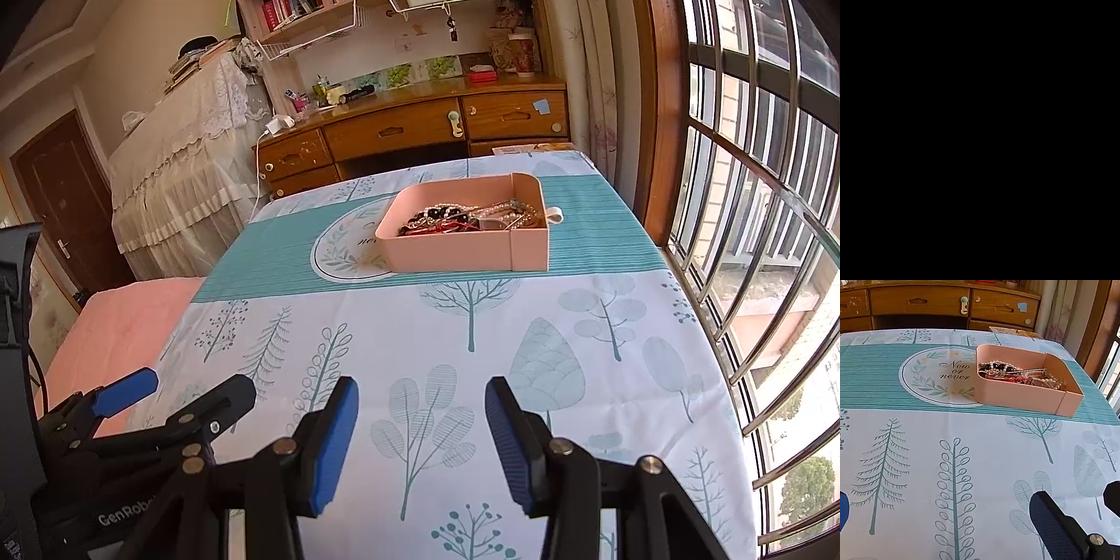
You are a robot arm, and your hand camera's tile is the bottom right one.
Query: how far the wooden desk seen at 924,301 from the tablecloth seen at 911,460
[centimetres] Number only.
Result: 92.1
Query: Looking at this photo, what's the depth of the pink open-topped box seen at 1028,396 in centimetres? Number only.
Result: 32.5
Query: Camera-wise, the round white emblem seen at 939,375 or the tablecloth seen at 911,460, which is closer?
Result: tablecloth
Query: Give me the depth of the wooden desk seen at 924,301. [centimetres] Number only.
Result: 89.7
